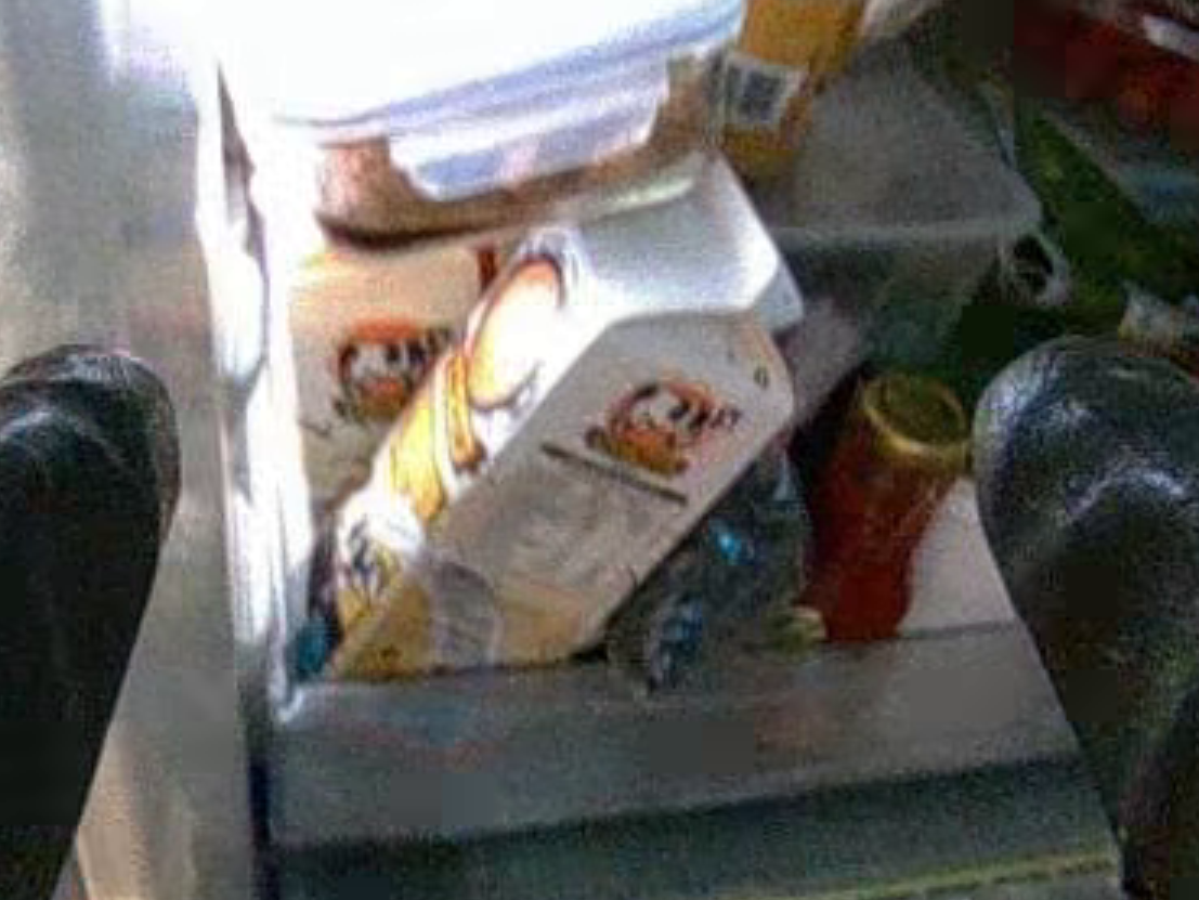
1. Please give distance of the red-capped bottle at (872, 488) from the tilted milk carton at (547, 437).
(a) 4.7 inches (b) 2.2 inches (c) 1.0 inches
a
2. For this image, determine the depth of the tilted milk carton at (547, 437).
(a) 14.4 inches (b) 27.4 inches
a
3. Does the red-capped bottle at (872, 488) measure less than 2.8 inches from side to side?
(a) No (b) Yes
b
